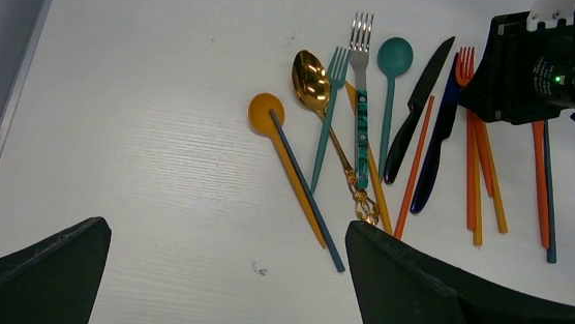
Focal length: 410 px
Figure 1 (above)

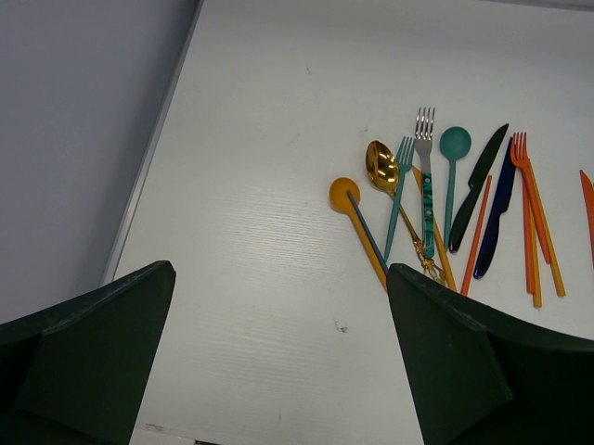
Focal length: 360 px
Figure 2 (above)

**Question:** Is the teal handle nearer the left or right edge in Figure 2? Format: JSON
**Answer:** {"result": "right"}

